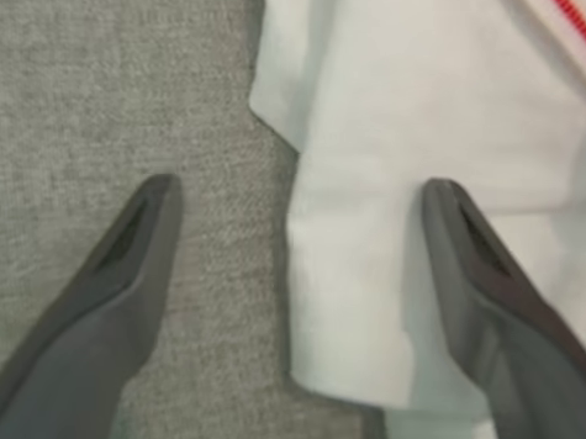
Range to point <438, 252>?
~9.4 cm.

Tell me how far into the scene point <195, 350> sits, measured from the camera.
~9.7 cm.

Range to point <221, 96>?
~11.0 cm.

